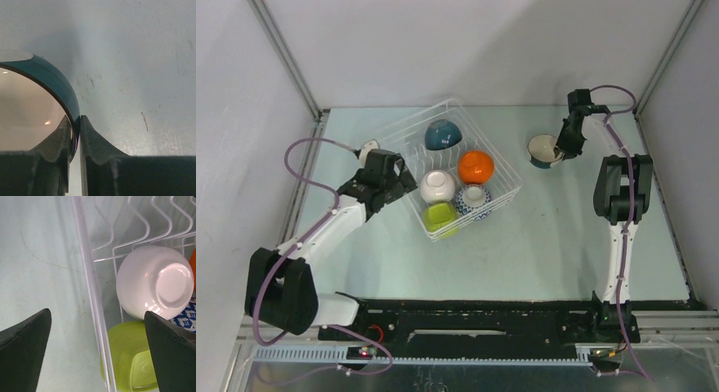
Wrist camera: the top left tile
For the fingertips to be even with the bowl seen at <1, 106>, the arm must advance 1.9 cm.
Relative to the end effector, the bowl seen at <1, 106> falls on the left.
